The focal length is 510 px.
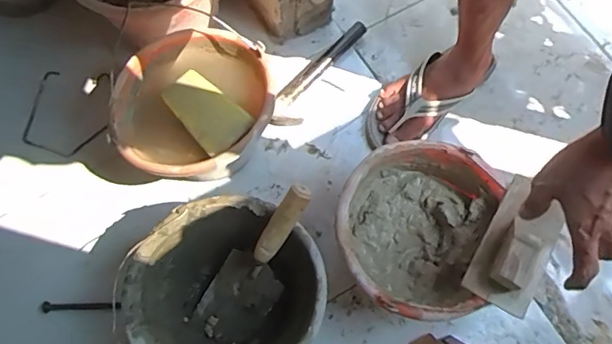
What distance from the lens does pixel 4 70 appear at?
1329 mm

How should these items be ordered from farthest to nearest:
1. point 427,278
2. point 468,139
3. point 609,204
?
1. point 468,139
2. point 427,278
3. point 609,204

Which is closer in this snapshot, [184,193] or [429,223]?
[429,223]

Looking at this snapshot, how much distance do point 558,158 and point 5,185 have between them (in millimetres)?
863

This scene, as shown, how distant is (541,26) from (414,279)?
57.8 centimetres

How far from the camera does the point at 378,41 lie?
0.965 m

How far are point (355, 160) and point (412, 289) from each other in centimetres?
26.8

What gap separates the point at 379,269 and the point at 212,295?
25.7 centimetres

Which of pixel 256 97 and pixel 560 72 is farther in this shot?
pixel 560 72

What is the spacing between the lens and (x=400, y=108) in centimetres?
87.9

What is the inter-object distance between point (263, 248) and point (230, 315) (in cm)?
15.2

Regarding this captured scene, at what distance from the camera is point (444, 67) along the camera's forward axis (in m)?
0.875

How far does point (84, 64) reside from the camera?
0.968 meters

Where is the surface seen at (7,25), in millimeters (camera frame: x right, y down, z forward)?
(-765, -375, 1307)

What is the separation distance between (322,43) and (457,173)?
0.374m

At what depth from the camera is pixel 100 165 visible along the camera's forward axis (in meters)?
0.907

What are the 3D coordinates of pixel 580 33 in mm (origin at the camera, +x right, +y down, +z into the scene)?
(521, -264, 968)

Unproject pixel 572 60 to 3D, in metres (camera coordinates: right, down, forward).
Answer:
(0.495, -0.208, 0.948)

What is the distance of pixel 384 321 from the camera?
80.2 cm

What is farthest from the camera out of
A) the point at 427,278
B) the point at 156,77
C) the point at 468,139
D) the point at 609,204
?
the point at 468,139

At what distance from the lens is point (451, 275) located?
73.2 cm

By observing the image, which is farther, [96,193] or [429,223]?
[96,193]

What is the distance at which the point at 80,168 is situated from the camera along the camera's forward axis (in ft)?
2.935
